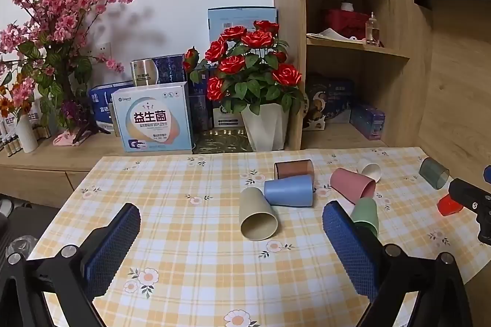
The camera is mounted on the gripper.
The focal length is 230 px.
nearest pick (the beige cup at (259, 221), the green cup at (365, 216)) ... The green cup.
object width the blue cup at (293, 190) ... 0.063 metres.
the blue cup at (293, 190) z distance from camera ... 0.465 metres.
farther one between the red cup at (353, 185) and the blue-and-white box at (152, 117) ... The blue-and-white box.
